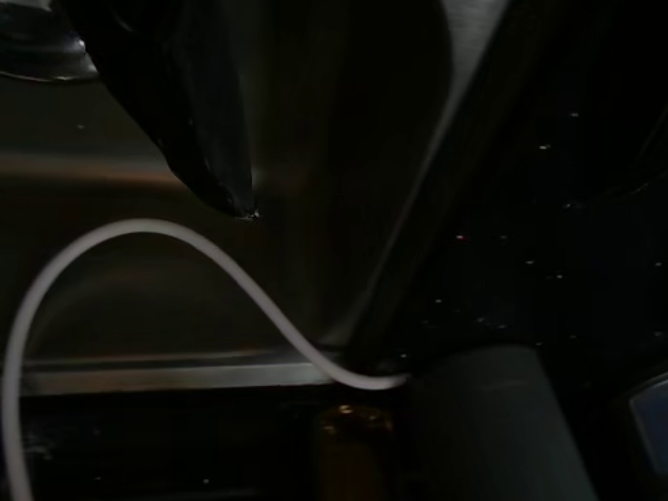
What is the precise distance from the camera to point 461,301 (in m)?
0.346

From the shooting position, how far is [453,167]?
26.5cm

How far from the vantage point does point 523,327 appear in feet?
1.204

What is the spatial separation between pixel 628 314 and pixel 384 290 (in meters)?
0.161

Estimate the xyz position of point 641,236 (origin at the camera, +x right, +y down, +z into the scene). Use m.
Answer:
(0.161, -0.008, 0.281)

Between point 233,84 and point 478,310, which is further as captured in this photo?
point 478,310

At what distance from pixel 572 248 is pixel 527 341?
0.109 metres

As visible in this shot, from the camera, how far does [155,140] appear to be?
8.7cm

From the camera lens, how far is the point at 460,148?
0.842ft

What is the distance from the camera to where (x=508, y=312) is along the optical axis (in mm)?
354

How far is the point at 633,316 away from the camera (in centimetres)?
35.1

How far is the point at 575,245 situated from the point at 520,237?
0.103ft

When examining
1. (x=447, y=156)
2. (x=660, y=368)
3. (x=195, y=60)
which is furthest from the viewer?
(x=660, y=368)

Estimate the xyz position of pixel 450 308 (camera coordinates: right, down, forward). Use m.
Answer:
(0.075, 0.037, 0.352)

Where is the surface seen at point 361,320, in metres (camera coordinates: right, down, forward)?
(0.019, 0.049, 0.386)

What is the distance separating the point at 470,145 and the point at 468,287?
4.29 inches

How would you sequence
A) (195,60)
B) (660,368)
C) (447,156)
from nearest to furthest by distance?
(195,60)
(447,156)
(660,368)

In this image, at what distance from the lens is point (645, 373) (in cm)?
40.9

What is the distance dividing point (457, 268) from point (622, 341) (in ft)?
0.505

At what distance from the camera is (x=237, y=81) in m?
0.098

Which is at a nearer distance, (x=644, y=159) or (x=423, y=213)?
(x=644, y=159)
